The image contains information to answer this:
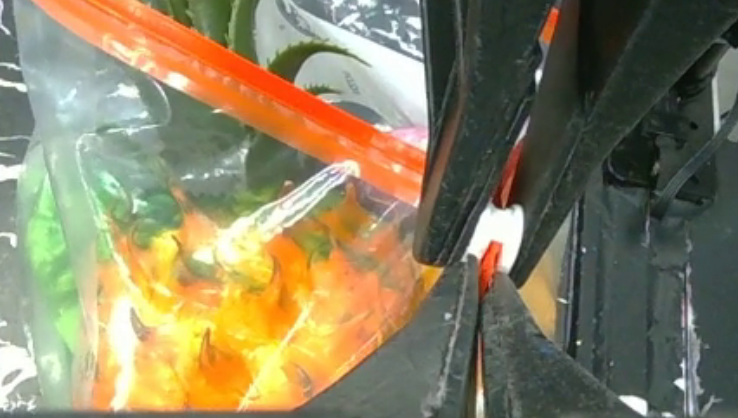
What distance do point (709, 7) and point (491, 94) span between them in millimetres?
38

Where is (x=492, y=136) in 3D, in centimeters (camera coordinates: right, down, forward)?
(2.2, -1.3, 13.2)

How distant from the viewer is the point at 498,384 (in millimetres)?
91

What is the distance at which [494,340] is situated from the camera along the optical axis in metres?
0.105

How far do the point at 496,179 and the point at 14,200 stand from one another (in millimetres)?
321

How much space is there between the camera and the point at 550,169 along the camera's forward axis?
0.136m

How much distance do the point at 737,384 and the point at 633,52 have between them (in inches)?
12.49

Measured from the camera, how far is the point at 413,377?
0.304 feet

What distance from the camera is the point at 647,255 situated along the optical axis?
40.6cm

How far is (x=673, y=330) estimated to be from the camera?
1.265ft

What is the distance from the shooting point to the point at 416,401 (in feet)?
0.279

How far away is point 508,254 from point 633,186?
1.006 ft

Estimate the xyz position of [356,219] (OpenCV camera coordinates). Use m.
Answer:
(-0.002, 0.002, 0.180)

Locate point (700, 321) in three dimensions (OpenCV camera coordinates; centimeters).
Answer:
(18.1, 6.2, 38.6)

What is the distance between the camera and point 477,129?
0.431 ft

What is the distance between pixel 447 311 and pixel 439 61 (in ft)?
0.206

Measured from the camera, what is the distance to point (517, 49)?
0.397 feet
